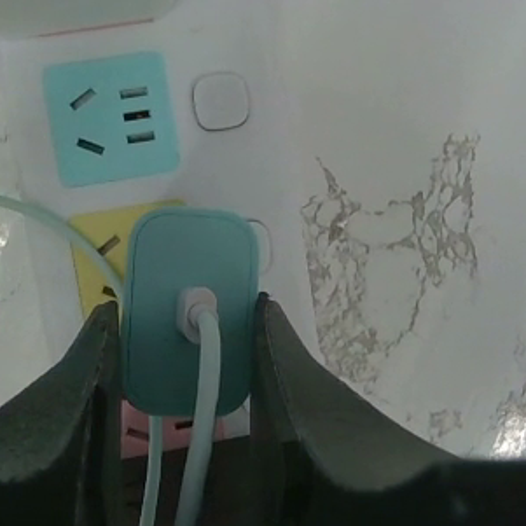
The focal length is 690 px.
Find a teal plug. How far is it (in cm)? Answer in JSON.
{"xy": [180, 247], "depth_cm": 13.9}
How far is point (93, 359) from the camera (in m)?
0.110
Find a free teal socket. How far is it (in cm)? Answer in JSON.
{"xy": [110, 116], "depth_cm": 22.0}
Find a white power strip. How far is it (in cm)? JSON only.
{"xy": [243, 172], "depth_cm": 22.6}
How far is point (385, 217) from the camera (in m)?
0.232
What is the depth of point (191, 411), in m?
0.138
